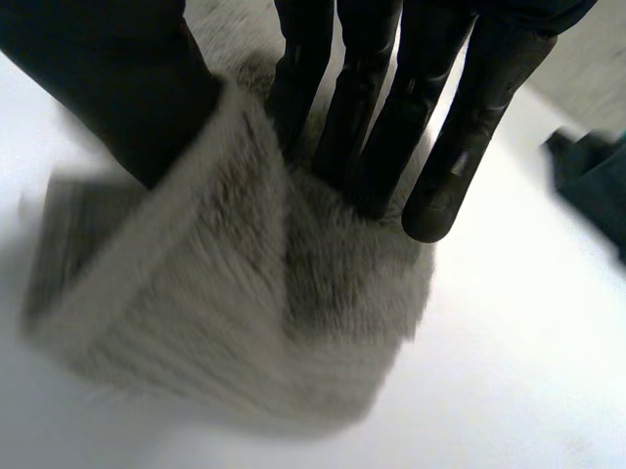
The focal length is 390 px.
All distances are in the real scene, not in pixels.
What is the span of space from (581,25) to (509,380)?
0.65 meters

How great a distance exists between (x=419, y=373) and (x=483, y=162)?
200 mm

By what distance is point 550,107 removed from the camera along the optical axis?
617 mm

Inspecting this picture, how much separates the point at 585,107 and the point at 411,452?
70.3 cm

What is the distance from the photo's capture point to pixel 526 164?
343mm

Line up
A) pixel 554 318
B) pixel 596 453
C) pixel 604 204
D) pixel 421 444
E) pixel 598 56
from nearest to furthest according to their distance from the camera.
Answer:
pixel 421 444
pixel 596 453
pixel 554 318
pixel 604 204
pixel 598 56

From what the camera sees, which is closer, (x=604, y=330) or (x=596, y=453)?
(x=596, y=453)

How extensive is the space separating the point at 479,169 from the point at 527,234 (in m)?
0.06

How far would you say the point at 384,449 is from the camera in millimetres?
128

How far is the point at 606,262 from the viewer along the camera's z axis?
29.0cm

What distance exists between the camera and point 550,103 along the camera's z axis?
25.33 inches

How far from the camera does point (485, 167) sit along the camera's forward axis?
287 millimetres

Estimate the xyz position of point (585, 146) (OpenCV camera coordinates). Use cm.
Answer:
(27.9, -8.6, 38.6)

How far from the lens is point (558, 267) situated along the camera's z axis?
0.24 meters

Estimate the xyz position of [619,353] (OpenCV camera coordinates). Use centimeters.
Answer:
(17.4, 6.8, 21.4)

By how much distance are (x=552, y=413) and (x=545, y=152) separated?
314mm

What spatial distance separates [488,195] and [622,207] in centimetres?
12.5

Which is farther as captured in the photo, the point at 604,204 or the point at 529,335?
the point at 604,204

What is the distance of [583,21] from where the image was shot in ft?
1.89

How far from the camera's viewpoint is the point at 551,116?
0.56 metres

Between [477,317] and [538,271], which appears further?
[538,271]

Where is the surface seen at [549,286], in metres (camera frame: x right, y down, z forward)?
(0.138, 0.032, 0.221)

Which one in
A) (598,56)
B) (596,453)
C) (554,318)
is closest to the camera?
(596,453)
